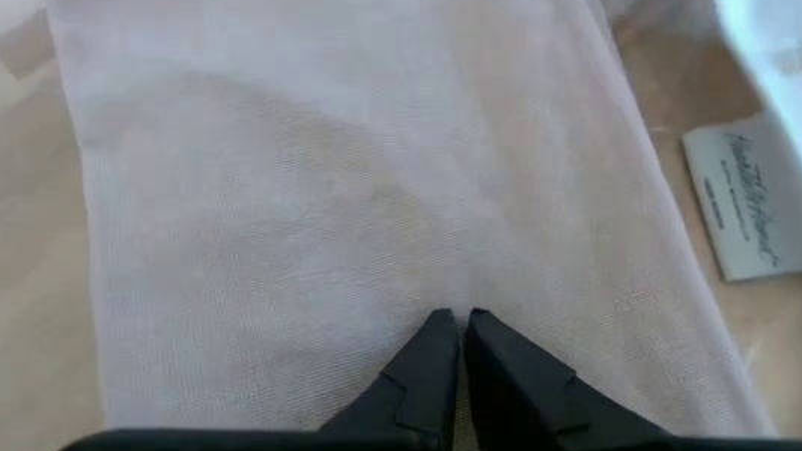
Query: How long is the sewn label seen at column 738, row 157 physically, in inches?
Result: 1.6 in.
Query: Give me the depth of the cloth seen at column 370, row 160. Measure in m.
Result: 0.115 m.
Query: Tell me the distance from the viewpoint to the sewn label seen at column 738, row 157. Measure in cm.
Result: 12.5 cm.
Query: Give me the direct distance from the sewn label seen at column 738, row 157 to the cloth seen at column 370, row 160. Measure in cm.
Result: 9.5 cm.
